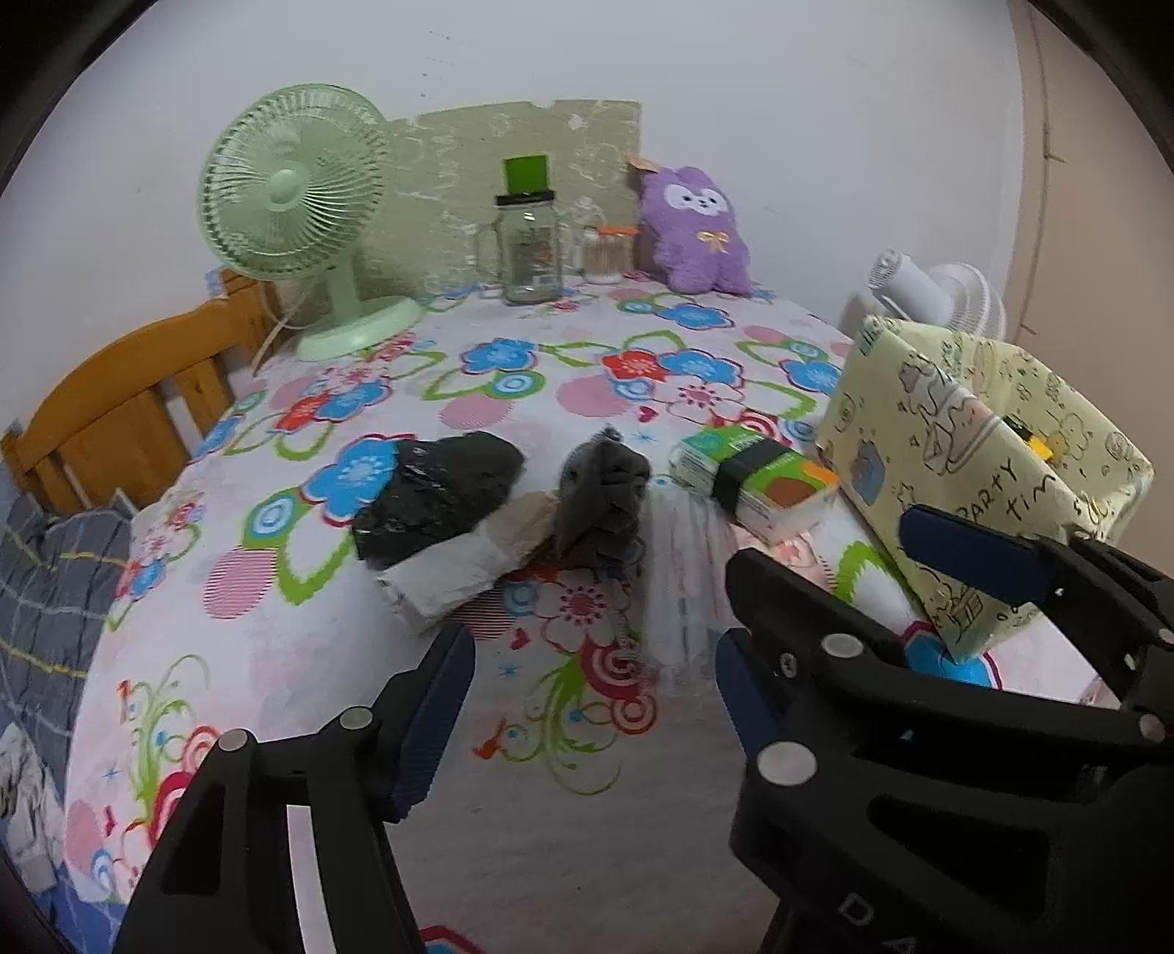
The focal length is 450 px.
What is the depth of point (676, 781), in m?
0.131
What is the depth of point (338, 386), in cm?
36.6
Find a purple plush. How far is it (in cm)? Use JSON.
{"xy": [703, 253], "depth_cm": 48.8}
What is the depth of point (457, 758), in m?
0.139
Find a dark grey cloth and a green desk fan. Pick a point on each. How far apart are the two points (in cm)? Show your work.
Dark grey cloth: pixel (605, 475), depth: about 17.5 cm
Green desk fan: pixel (291, 183), depth: about 25.6 cm
Offset in the image plane: about 39.6 cm
Depth offset = 25.6 - 17.5 = 8.1 cm
Straight-line distance = sqrt(offset in the image plane^2 + depth offset^2) = sqrt(39.6^2 + 8.1^2) = 40.4 cm
